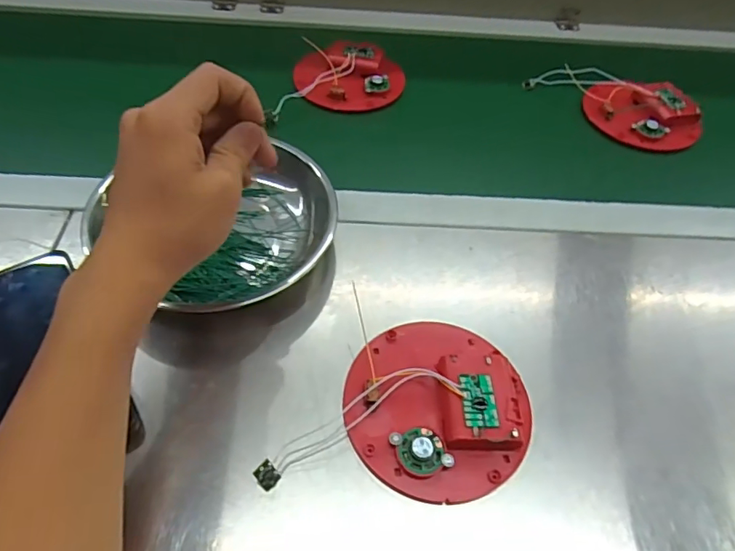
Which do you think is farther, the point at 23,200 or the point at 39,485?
the point at 23,200

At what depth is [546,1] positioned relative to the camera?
4.253 feet

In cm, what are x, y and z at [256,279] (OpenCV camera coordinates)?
(-8.7, 0.3, 40.9)

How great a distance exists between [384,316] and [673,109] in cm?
42.4

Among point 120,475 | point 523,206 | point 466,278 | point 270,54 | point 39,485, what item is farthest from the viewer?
point 270,54

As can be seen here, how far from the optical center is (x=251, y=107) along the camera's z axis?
0.316m

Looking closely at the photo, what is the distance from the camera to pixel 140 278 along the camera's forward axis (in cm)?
26.5

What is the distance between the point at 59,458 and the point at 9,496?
0.077ft

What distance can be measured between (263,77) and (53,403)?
3.069 feet

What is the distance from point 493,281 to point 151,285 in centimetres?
26.8

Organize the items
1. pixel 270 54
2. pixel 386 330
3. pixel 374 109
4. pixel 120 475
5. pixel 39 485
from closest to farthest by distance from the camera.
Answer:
pixel 39 485
pixel 120 475
pixel 386 330
pixel 374 109
pixel 270 54

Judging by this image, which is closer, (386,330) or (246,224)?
(386,330)

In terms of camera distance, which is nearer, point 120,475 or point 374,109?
point 120,475

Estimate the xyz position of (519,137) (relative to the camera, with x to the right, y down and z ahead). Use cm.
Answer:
(16.7, -15.2, 58.5)

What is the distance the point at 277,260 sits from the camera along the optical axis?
0.423 m

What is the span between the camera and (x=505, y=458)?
333mm

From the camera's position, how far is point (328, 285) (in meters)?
0.455

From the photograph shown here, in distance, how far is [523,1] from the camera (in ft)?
4.366

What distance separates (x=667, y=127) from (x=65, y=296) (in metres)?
0.588

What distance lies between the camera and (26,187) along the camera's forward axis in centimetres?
51.4

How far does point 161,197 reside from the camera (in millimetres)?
270

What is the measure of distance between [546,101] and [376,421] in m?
0.441

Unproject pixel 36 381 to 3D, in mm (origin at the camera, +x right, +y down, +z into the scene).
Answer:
(-163, 52, 253)
